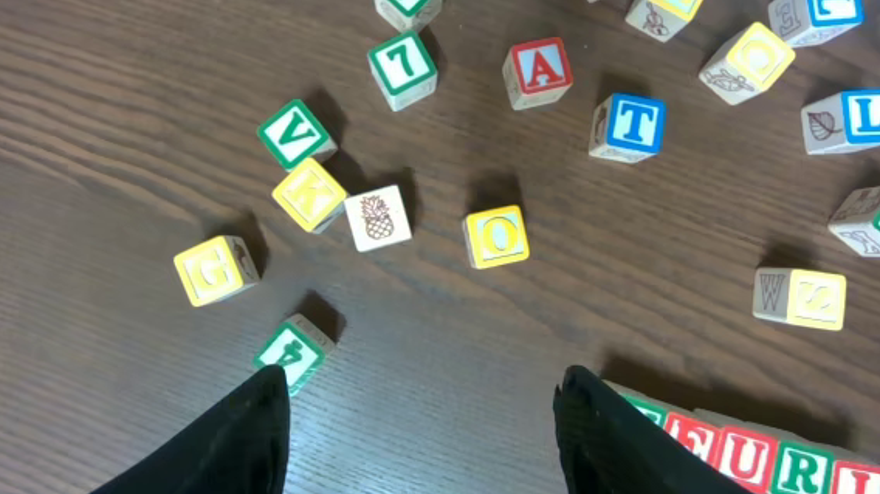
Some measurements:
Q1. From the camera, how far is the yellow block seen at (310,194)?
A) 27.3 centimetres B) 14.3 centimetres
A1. A

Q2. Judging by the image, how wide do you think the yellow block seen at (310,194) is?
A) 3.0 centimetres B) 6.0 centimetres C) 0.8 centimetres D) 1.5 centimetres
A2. A

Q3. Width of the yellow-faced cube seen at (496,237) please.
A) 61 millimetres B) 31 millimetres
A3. B

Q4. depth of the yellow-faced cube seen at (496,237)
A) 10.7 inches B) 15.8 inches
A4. A

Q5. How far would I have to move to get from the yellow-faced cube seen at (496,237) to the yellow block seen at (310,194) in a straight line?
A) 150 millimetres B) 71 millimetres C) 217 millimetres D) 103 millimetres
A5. D

